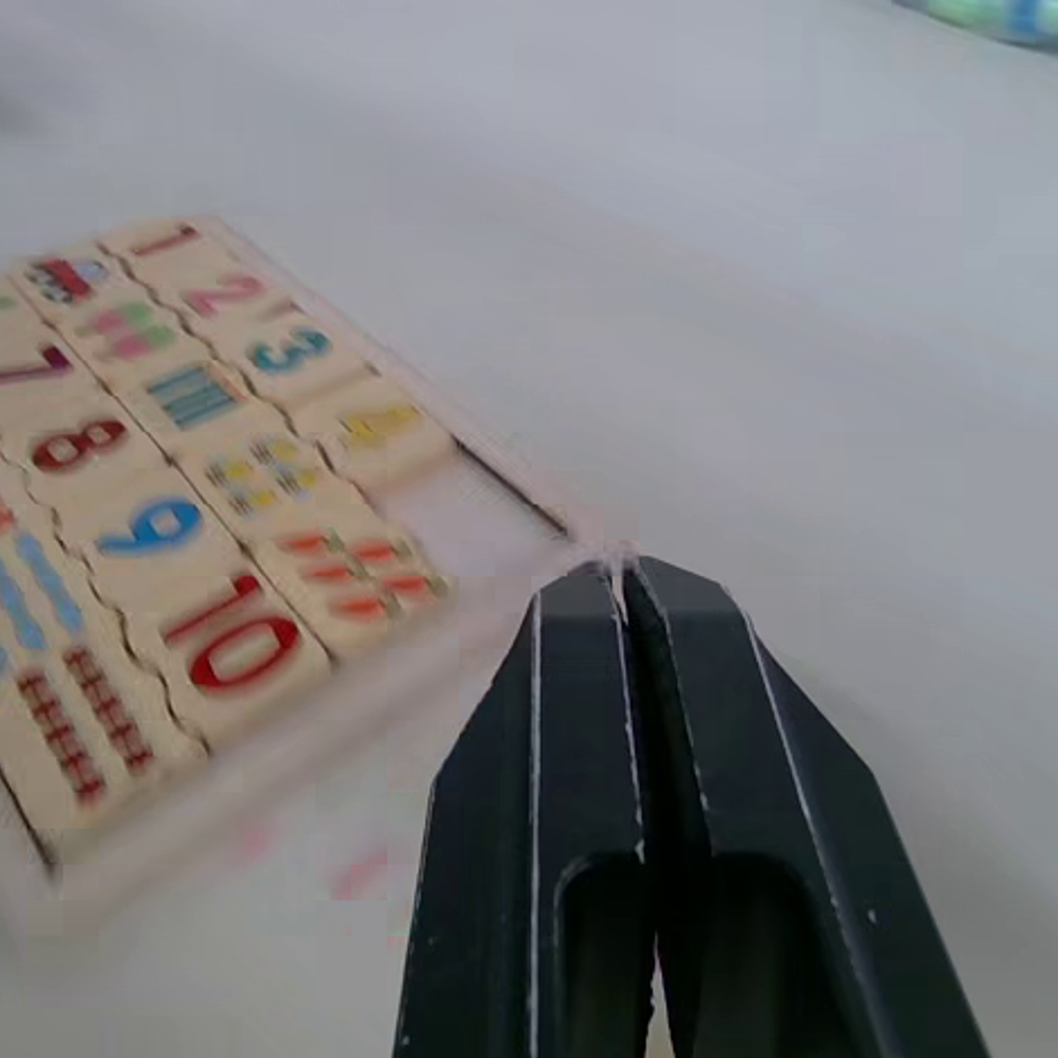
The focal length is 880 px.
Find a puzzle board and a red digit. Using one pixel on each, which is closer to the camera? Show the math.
Puzzle board: pixel (158, 527), depth ≈ 18.6 cm
Red digit: pixel (284, 642), depth ≈ 16.6 cm
Depths: 16.6 < 18.6
Closer: red digit
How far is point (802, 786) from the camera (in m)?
0.063
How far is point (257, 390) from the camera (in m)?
0.219
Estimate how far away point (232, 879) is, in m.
0.140
